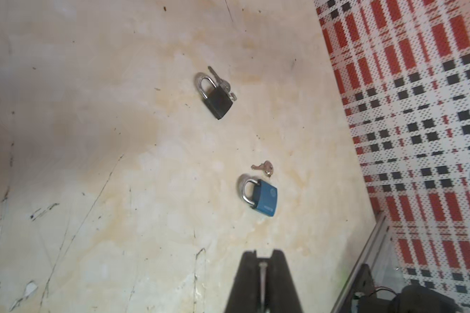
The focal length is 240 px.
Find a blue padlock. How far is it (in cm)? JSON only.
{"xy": [263, 199], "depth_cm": 30.9}
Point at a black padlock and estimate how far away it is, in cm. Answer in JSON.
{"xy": [218, 100], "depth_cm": 29.6}
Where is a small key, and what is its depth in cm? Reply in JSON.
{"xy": [265, 166], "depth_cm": 34.7}
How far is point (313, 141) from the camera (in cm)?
46.9
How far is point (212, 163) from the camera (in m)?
0.280
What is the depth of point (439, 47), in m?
0.539
